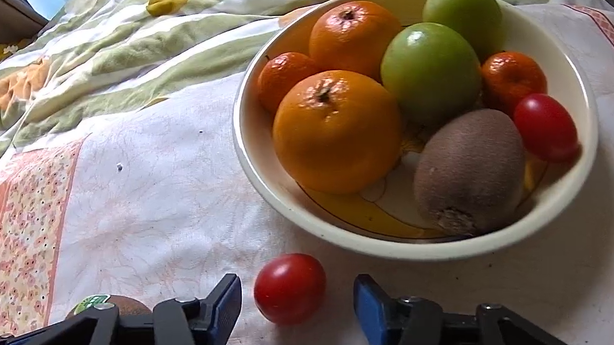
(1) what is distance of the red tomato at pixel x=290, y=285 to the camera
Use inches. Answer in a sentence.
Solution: Along the camera's viewing axis, the red tomato at pixel x=290, y=285 is 6.0 in out.
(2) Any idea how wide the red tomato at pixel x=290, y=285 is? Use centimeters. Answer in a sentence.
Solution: The red tomato at pixel x=290, y=285 is approximately 3.1 cm in width.
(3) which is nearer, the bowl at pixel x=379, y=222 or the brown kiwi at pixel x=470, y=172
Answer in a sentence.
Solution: In the depth comparison of the bowl at pixel x=379, y=222 and the brown kiwi at pixel x=470, y=172, the closer one is the brown kiwi.
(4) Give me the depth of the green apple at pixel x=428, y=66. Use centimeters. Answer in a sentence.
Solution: The estimated depth of the green apple at pixel x=428, y=66 from the camera is 16.0 cm.
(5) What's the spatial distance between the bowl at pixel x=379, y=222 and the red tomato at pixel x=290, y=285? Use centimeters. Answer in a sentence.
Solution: Taking depth into account, the bowl at pixel x=379, y=222 and the red tomato at pixel x=290, y=285 are 5.4 cm apart.
